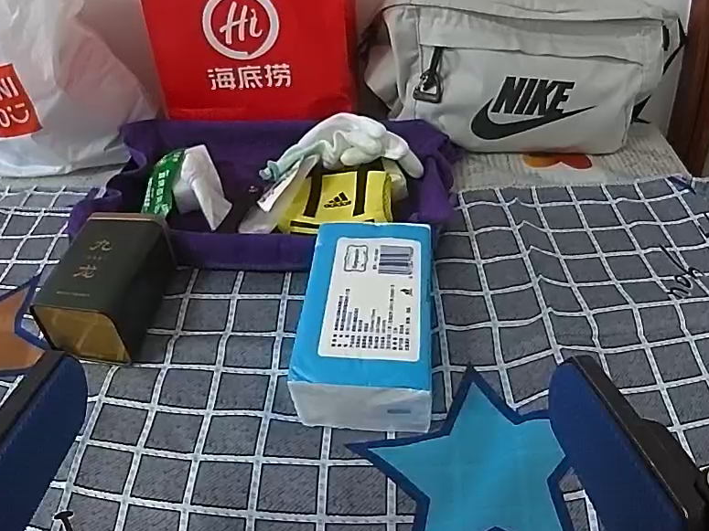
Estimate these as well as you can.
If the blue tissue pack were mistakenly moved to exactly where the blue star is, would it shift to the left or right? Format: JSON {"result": "right"}
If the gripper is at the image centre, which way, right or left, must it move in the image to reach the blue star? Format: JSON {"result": "right"}
